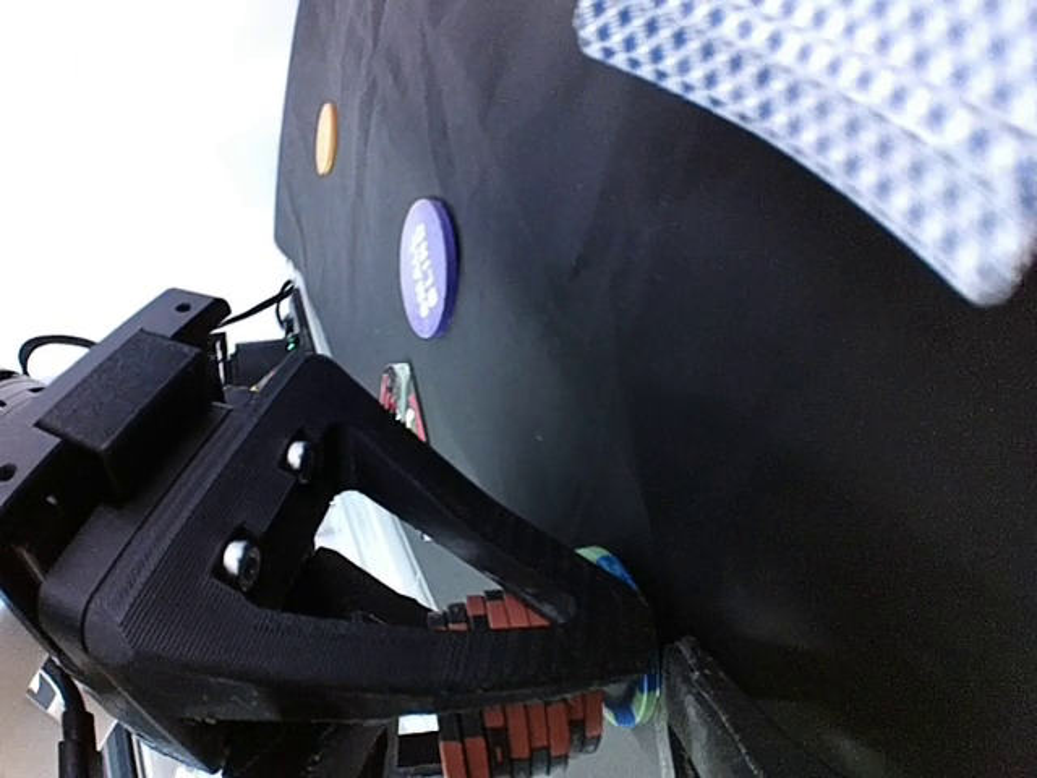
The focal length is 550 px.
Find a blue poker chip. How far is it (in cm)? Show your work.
Position in the image: (426, 239)
Edges: (428, 200), (428, 337)
Apparent span = 337 - 200 = 137 px
Real span: about 4.6 cm
Depth = focal length * real span / apparent span = 550 * 4.6 / 137 = 18.5 cm
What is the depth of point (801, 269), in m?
0.065
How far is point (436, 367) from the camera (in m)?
0.185
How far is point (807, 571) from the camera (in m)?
0.068
